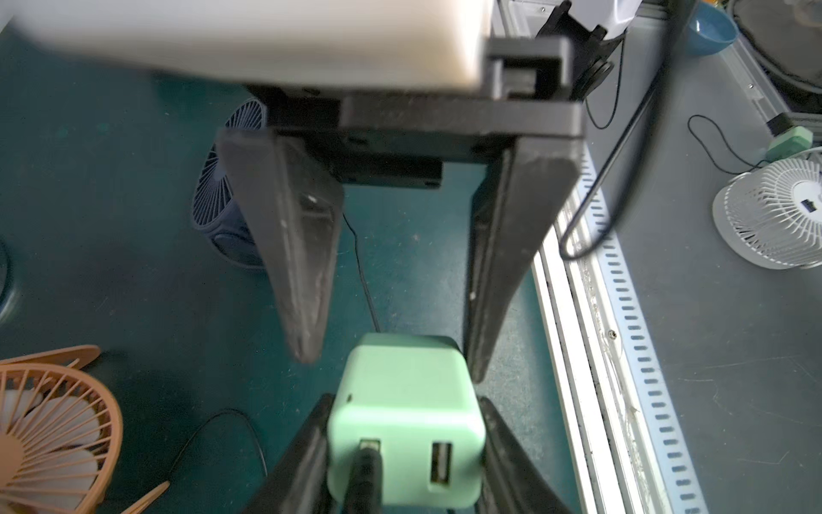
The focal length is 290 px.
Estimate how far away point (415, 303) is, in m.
0.33
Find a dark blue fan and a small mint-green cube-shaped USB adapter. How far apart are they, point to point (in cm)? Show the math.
Dark blue fan: at (218, 220), depth ≈ 23.9 cm
Small mint-green cube-shaped USB adapter: at (406, 407), depth ≈ 7.4 cm
Gap in the image plane ≈ 16.8 cm
Depth gap = 23.9 - 7.4 = 16.5 cm
Straight-line distance = √(gap in the image plane² + depth gap²) = √(16.8² + 16.5²) = 23.5 cm
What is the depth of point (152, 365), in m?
0.27
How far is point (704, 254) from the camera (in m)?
0.40
